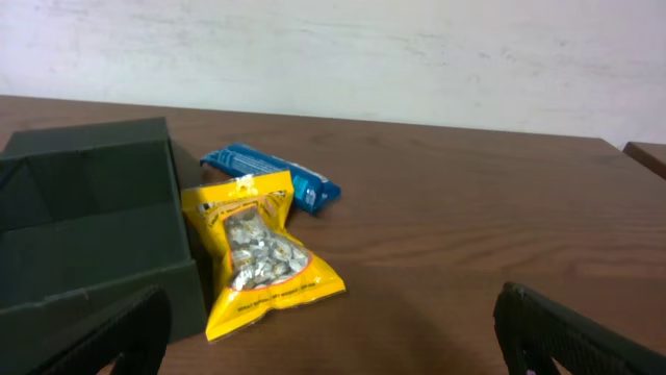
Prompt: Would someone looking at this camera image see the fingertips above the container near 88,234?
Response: No.

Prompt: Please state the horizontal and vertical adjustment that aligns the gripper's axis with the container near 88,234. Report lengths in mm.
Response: Left: 239mm and down: 109mm.

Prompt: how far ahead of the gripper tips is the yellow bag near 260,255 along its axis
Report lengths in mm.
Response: 159mm.

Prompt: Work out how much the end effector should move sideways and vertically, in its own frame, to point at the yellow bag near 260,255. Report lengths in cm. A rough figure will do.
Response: Left: 6cm and down: 10cm.

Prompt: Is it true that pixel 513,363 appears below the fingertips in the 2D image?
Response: Yes.

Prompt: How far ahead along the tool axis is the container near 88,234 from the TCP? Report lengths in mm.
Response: 206mm.

